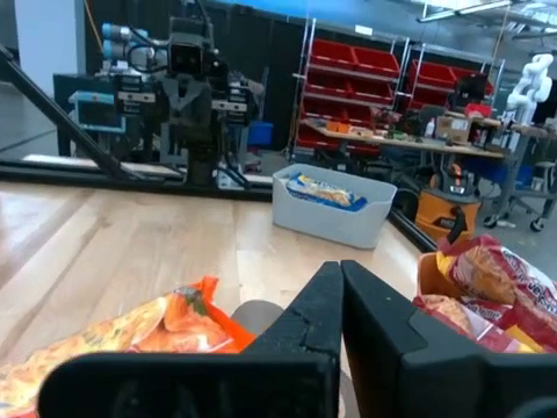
[request] I'd like the distance from the camera to the surface at x=458, y=225. No need to be exact. Say it as you would aloud.
[reply] Two hundred fifty-one centimetres.
[request] need distance the surface at x=88, y=62 to the surface at x=516, y=20
No need to be exact. Say it as you would aloud.
[reply] Four hundred seventy-three centimetres.
[request] How much deeper does the surface at x=516, y=20 sit in the image than the surface at x=232, y=55? No need to be exact. Say it as you would aloud.
[reply] Sixty-two centimetres.
[request] Find the difference in distance from the camera, the surface at x=88, y=62 versus the surface at x=552, y=286. No need to be exact. Say it as you would aloud.
[reply] Three hundred fifteen centimetres.
[request] I want to know how far the surface at x=330, y=72 is from the camera. No need to be exact. Say it as you would aloud.
[reply] Three hundred seventy-six centimetres.
[request] distance from the surface at x=232, y=55 to the surface at x=552, y=286? No need to be exact. Say it as you would aloud.
[reply] Three hundred eighty centimetres.
[request] Distance of the surface at x=540, y=21 from the lens? No need to be exact. Say it as you would aloud.
[reply] Four hundred twenty-six centimetres.
[request] What distance is there between the surface at x=540, y=21 and the surface at x=330, y=72? No need to be exact. Say it as you would aloud.
[reply] Two hundred seventy-six centimetres.
